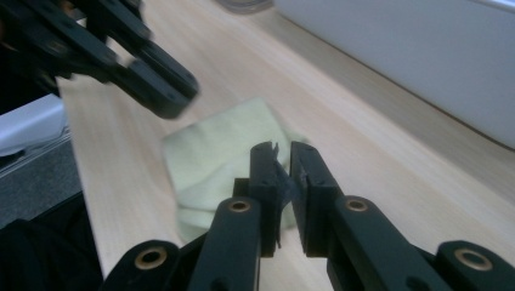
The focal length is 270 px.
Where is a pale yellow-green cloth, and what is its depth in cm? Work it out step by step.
Position in the image: (208, 148)
Edges: (176, 191), (273, 114)
Apparent size = √((273 - 176)² + (191 - 114)²) = 124 px
Physical size ≈ 9.5 cm
Depth = focal length · physical size / apparent size = 270 · 9.5 / 124 = 20.7 cm
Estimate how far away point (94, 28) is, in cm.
16.3
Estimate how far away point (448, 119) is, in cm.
18.5
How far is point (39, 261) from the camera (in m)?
0.263
